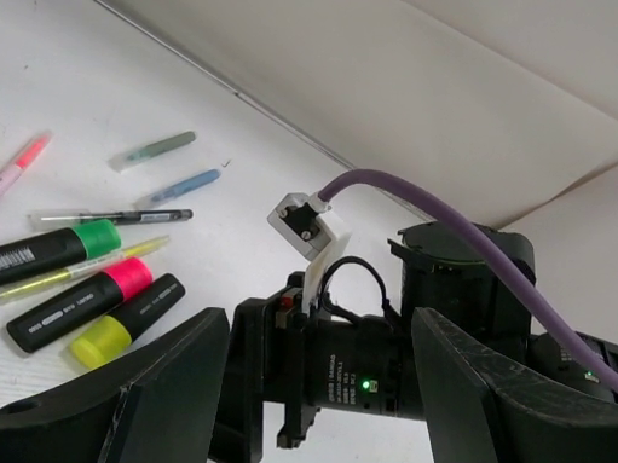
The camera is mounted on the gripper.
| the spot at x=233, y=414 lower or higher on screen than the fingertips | Lower. |
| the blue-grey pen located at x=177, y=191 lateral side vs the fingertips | Left. |
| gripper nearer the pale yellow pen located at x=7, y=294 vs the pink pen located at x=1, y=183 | The pale yellow pen. |
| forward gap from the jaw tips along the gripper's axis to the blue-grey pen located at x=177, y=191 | 0.257 metres. |
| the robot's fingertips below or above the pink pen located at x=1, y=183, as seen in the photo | Below. |
